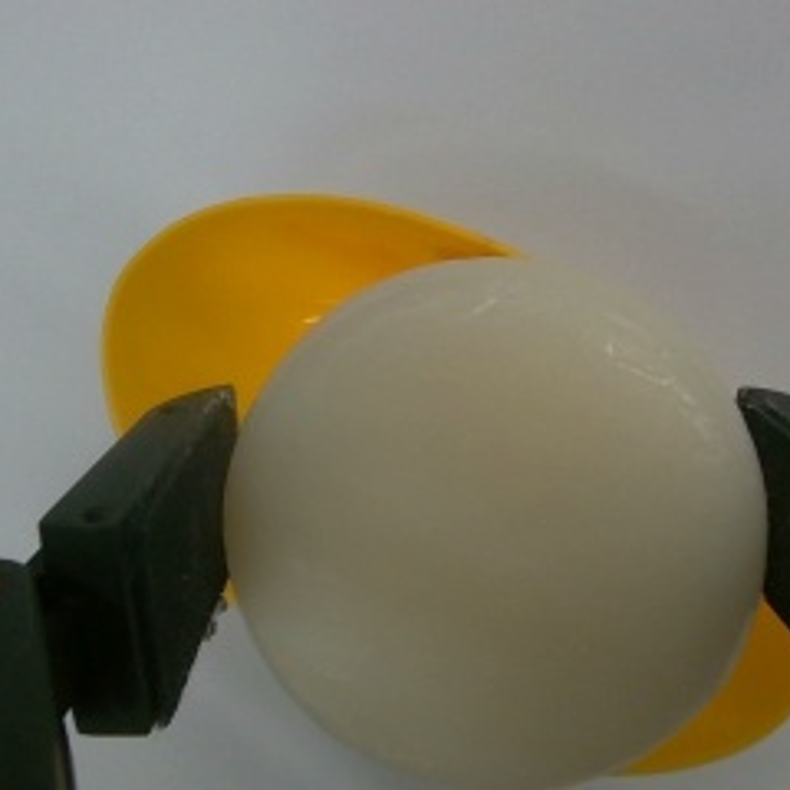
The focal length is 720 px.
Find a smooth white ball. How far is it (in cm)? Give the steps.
Pixel: (498, 511)
Endpoints: (228, 523), (762, 523)
Apparent size = 762 - 228 = 534 px
Real size ~ 6.5 cm
Depth = focal length * real size / apparent size = 720 * 6.5 / 534 = 8.8 cm
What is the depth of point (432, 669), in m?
0.085
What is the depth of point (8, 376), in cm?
19.5
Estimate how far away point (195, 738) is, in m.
0.186
